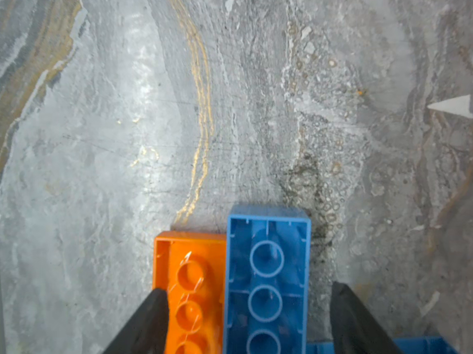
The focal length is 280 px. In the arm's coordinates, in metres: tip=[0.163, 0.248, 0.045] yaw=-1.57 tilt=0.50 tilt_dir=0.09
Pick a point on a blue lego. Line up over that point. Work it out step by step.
Blue lego: at (268, 232)
Going straight down, the gripper lands at: (243, 281)
Error right in the image: about 0.009 m
Error up in the image: about 0.018 m
Image right, in the arm's axes = (cos(yaw), sin(yaw)) = (cos(-1.57), sin(-1.57)) = (0.001, -1.000)
Image up, in the arm's axes = (-sin(yaw), cos(yaw)) = (1.000, 0.001)
Move = error right * image right + error up * image up = 0.009 * (0.001, -1.000) + 0.018 * (1.000, 0.001) = (0.018, -0.009) m
New position = tip + move = (0.163, 0.248) + (0.018, -0.009) = (0.181, 0.239) m
Length of the move = sqrt(0.018^2 + (-0.009)^2) = 0.02012 m
Lined up already (within 0.02 m)? 0.02012 >= 0.02, so no
